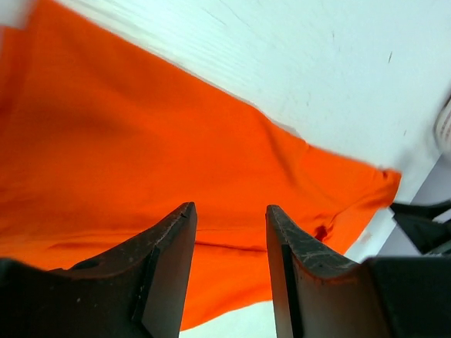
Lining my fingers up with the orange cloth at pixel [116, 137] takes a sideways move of 0.061 meters to the left.
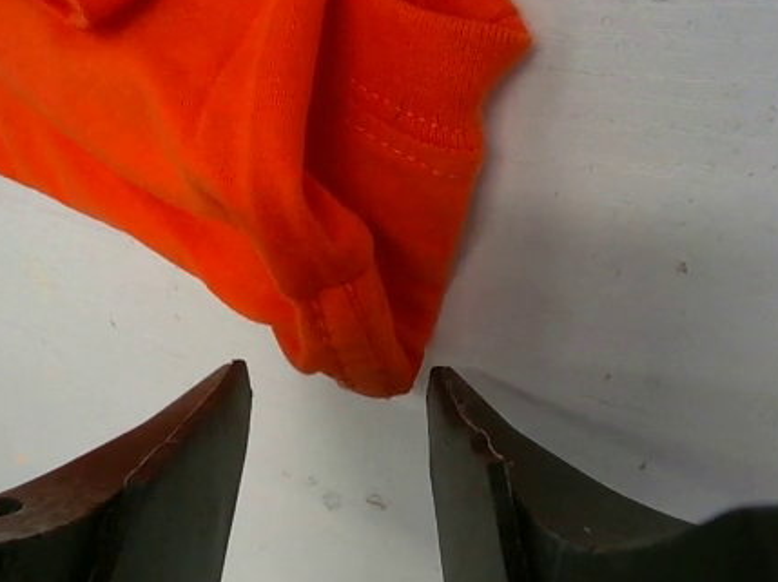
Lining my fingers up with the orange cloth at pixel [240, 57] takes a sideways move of 0.016 meters to the left.
